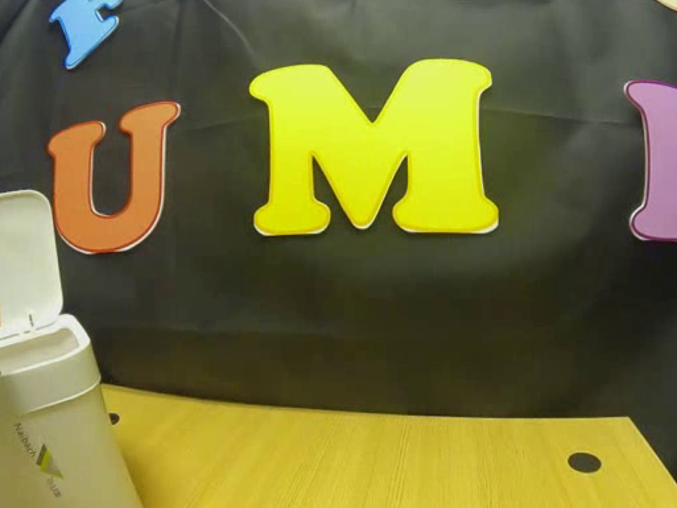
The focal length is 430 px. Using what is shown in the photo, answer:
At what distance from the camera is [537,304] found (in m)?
0.588

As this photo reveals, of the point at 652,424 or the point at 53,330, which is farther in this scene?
the point at 652,424

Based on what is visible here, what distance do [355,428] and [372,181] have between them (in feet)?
1.489

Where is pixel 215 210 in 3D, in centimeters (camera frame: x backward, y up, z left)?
(-66.7, 8.6, 19.7)

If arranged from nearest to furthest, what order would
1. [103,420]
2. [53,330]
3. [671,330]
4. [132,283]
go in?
[103,420], [53,330], [671,330], [132,283]

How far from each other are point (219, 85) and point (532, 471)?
843 mm

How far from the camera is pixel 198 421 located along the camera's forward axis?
676 millimetres

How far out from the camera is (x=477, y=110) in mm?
567

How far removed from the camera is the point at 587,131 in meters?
0.530

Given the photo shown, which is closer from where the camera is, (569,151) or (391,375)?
(569,151)

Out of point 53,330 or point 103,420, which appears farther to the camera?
point 53,330

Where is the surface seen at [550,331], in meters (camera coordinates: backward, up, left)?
(-0.591, -0.124, -0.333)

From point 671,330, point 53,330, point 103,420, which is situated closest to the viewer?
point 103,420

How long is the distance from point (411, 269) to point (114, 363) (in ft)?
2.087

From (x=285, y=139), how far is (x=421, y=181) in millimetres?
216

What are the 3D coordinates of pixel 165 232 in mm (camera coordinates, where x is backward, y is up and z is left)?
(-688, 52, 295)

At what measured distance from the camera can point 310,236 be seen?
644 millimetres

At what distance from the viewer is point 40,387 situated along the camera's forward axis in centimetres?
30.0

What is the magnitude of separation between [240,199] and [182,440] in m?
0.460

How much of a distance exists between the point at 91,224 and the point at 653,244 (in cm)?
96.7

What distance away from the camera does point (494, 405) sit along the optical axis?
2.084ft

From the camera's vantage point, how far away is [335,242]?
0.637 metres

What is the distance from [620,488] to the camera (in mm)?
409
